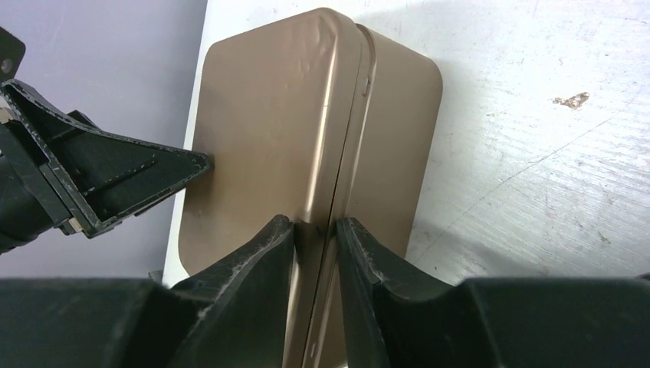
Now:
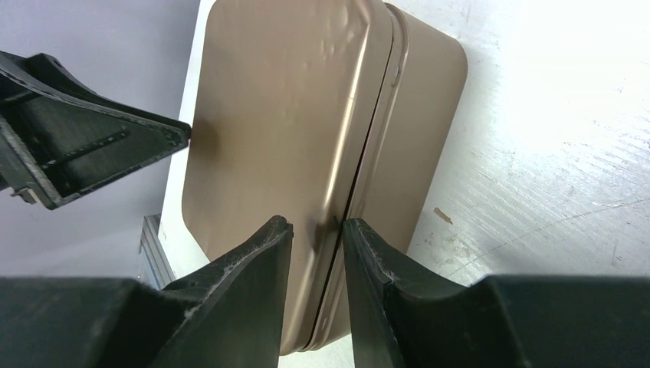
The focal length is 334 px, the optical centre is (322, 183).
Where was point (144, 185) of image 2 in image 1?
[151, 239]
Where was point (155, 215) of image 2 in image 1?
[159, 270]
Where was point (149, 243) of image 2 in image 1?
hidden
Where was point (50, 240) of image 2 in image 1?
hidden
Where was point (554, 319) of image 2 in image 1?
on the gripper
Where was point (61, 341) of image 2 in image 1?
on the gripper
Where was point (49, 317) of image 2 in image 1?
on the gripper
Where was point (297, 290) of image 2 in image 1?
hidden
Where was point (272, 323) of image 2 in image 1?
on the gripper
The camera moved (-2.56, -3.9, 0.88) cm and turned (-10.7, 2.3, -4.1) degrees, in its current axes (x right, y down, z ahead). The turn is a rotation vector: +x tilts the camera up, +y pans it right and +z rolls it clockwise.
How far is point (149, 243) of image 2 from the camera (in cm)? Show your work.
Match in image 1: hidden, so can't triangulate
Estimated depth: about 58.0 cm
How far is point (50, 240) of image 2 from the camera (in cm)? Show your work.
Match in image 1: hidden, so can't triangulate
Estimated depth: about 52.1 cm
